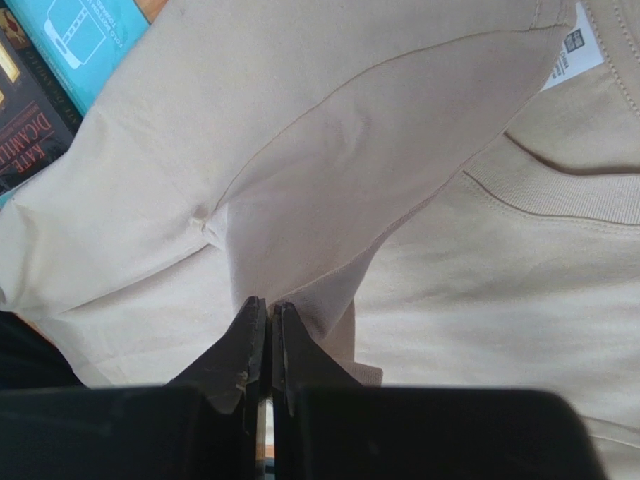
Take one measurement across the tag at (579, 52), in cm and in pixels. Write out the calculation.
True size ≈ 1.6 cm
Endpoints: (562, 46), (602, 62)
Size in the image = √((602 - 562)² + (62 - 46)²) = 43 px
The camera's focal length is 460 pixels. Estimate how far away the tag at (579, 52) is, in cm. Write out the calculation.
Distance from the camera = focal length × true size / size in the image = 460 × 1.6 / 43 = 17.1 cm
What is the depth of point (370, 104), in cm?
21.6
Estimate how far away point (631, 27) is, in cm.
16.1
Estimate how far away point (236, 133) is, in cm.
26.3
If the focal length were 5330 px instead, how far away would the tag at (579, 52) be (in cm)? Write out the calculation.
Distance from the camera = focal length × true size / size in the image = 5330 × 1.6 / 43 = 198.3 cm
